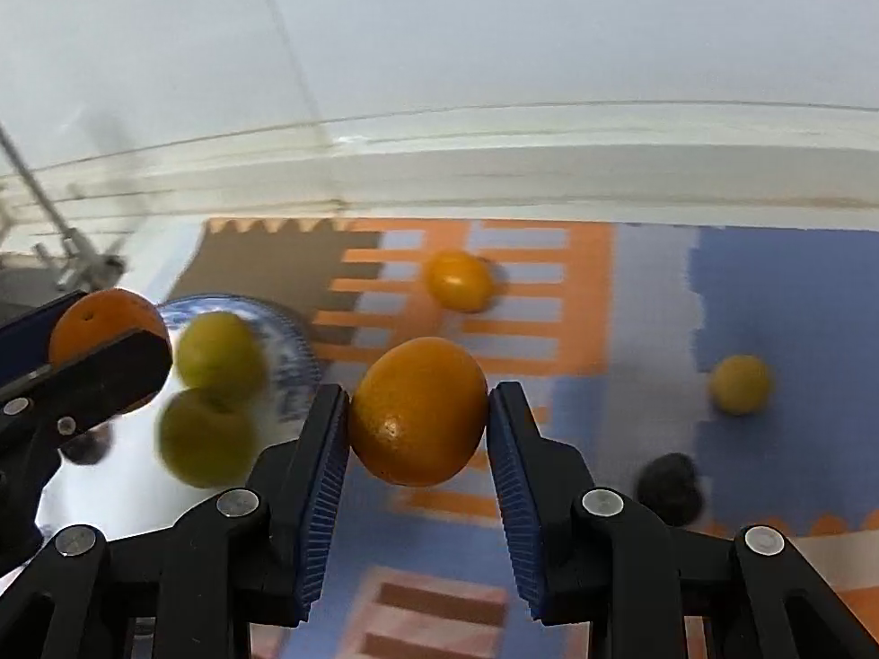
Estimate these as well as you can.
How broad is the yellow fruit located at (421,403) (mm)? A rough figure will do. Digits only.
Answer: 29
